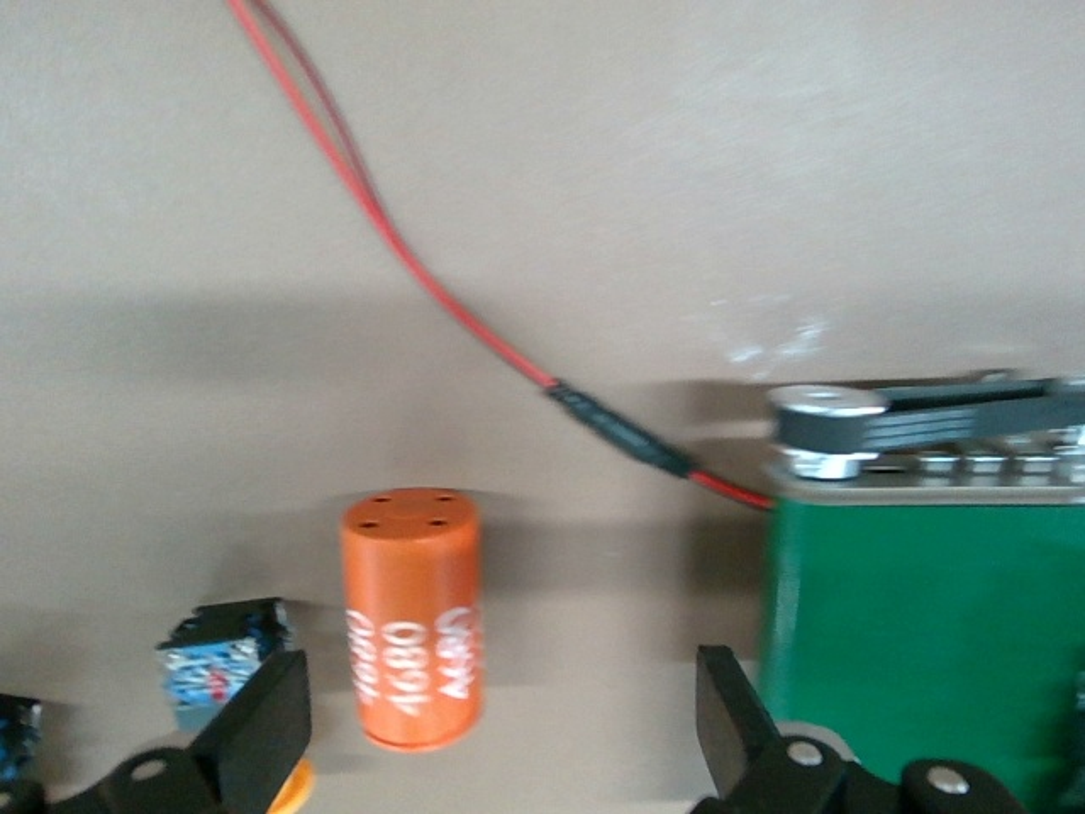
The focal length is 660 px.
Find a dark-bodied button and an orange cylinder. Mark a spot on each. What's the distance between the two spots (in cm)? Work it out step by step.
Dark-bodied button: pixel (938, 462), depth ≈ 18.4 cm
Orange cylinder: pixel (411, 619), depth ≈ 21.0 cm
Gap in the image plane ≈ 16.3 cm
Depth gap = 21.0 − 18.4 = 2.6 cm
Distance = √(gap in the image plane² + depth gap²) = √(16.3² + 2.6²) = 16.5 cm
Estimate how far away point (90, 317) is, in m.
0.221
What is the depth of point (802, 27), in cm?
20.6
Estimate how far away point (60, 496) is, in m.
0.238
